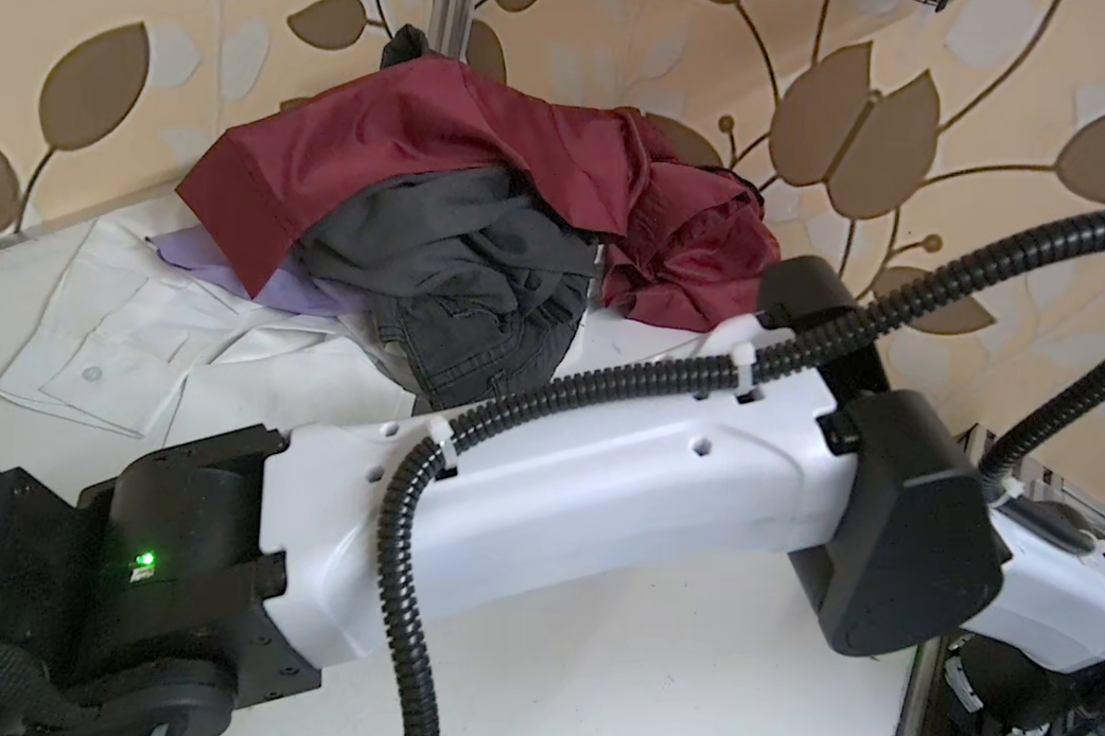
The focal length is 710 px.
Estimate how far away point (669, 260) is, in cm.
67.4
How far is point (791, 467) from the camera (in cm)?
20.1
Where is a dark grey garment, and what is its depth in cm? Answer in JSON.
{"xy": [476, 272], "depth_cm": 54.0}
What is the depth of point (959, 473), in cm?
18.7
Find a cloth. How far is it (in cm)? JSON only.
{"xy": [426, 117], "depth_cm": 59.5}
